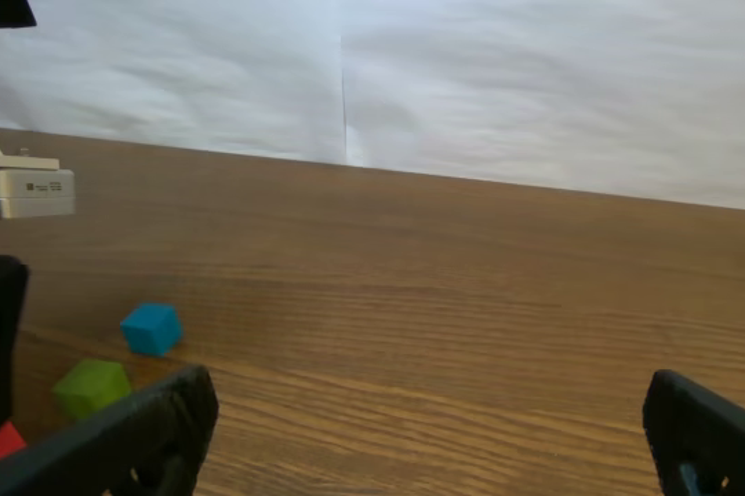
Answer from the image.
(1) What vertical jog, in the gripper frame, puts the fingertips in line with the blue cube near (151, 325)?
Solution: Move the gripper 12.5 centimetres down.
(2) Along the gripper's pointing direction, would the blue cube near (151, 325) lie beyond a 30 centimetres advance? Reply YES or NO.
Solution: NO
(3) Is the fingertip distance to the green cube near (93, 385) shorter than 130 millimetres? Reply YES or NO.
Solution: NO
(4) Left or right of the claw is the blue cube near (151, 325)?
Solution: Looks like left.
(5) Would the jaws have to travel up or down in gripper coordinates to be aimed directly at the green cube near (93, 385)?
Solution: It's down.
